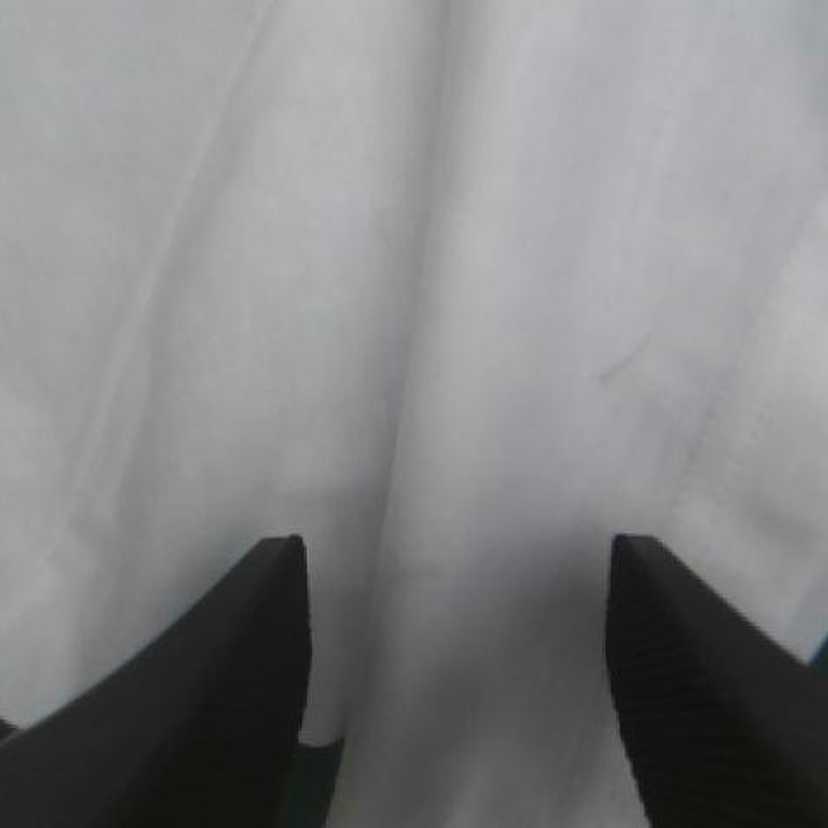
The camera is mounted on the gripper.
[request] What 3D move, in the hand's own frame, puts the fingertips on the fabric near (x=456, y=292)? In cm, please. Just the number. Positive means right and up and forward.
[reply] +0.1, +3.9, +2.1
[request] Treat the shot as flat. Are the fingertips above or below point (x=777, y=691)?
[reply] above
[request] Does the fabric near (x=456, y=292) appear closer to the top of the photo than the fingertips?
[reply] yes
